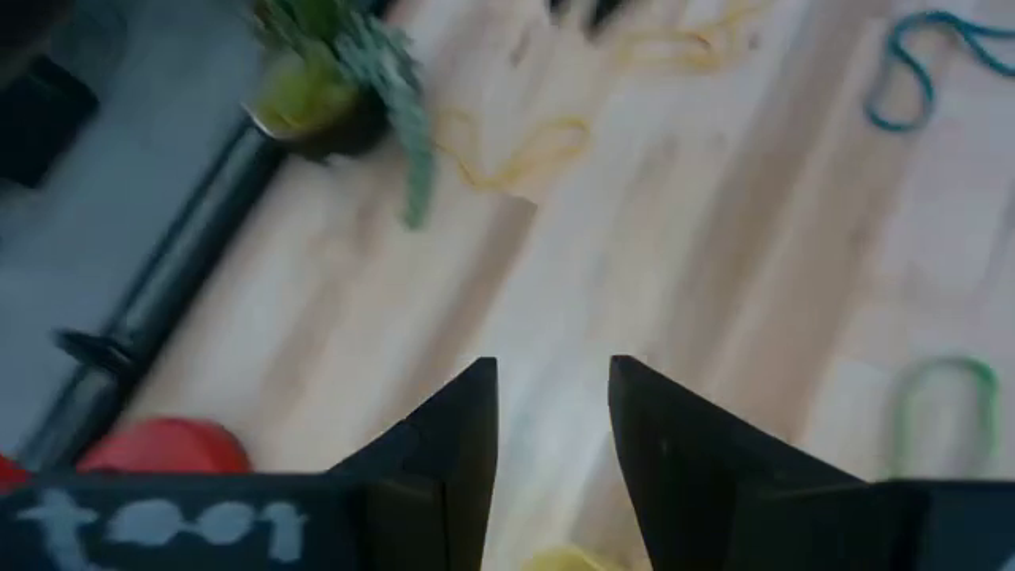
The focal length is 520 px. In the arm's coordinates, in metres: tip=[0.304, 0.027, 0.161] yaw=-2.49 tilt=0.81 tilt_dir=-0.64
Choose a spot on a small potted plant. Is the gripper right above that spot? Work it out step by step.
Small potted plant: pixel (340, 88)
Going straight down, the gripper lands at: (627, 462)
Offset right in the image: about -0.153 m
Offset up in the image: about 0.228 m
Image right, in the arm's axes = (cos(yaw), sin(yaw)) = (cos(-2.49), sin(-2.49)) = (-0.795, -0.606)
Image up, in the arm's axes = (-sin(yaw), cos(yaw)) = (0.606, -0.795)
Move = offset right * image right + offset up * image up = -0.153 * (-0.795, -0.606) + 0.228 * (0.606, -0.795) = (0.260, -0.089) m
Goal = tip + move = (0.304, 0.027) + (0.260, -0.089) = (0.564, -0.062) m
Length of the move = sqrt(0.260^2 + (-0.089)^2) = 0.275 m
Lined up (within 0.02 m)? 0.275 >= 0.02, so no
